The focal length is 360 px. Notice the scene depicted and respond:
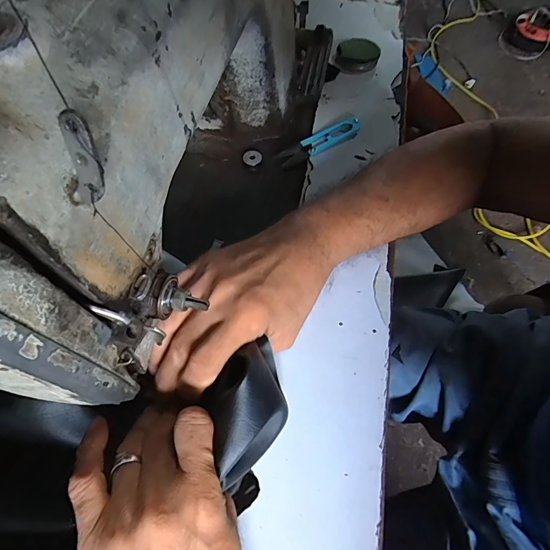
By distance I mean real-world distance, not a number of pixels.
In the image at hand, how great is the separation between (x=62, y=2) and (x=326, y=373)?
265 millimetres

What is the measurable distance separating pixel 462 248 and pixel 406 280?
0.845 feet

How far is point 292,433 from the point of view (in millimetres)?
268

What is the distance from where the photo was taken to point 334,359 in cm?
29.4

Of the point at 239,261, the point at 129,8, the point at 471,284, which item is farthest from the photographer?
the point at 471,284

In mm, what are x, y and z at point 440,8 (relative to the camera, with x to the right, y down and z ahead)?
(803, -1297, 1747)

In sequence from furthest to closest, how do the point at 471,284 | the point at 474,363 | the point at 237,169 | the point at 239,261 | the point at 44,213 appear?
the point at 471,284 > the point at 474,363 > the point at 237,169 > the point at 239,261 > the point at 44,213

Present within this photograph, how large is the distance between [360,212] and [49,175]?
0.760 ft

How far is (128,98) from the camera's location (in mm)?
130

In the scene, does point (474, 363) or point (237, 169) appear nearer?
point (237, 169)

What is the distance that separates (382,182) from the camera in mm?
304

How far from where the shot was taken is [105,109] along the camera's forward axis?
12.0 cm

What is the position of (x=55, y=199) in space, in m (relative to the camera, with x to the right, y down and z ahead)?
(-0.064, -0.022, 0.105)

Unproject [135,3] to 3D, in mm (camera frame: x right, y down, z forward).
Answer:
(-53, -104, 138)

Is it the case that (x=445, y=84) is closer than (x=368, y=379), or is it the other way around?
(x=368, y=379)

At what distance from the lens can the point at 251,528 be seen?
240 mm

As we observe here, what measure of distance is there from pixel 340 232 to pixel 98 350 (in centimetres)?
19.4

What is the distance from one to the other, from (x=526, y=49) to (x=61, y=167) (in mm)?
2112

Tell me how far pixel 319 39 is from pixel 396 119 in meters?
0.12

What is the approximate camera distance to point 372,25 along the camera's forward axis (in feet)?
1.68

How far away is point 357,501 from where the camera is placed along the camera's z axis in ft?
0.81

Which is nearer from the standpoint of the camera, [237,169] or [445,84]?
[237,169]

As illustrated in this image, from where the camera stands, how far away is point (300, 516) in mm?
245
